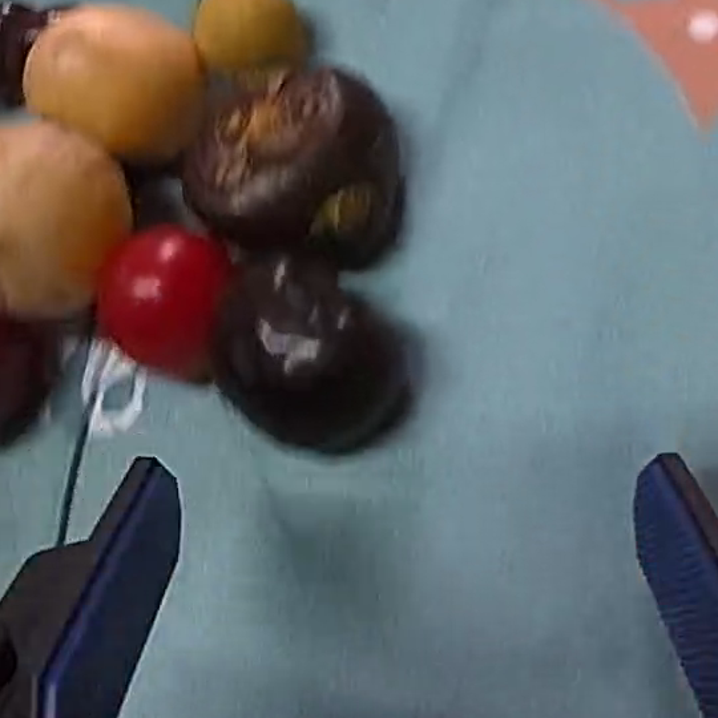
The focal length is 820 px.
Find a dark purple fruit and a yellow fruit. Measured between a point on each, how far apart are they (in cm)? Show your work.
Dark purple fruit: pixel (301, 355), depth ≈ 13.4 cm
Yellow fruit: pixel (249, 25), depth ≈ 17.9 cm
Offset in the image plane ≈ 7.2 cm
Depth offset = 17.9 − 13.4 = 4.5 cm
Straight-line distance = √(offset in the image plane² + depth offset²) = √(7.2² + 4.5²) = 8.5 cm
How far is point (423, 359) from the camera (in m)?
0.152
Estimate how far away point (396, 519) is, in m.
0.140
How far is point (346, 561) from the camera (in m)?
0.139
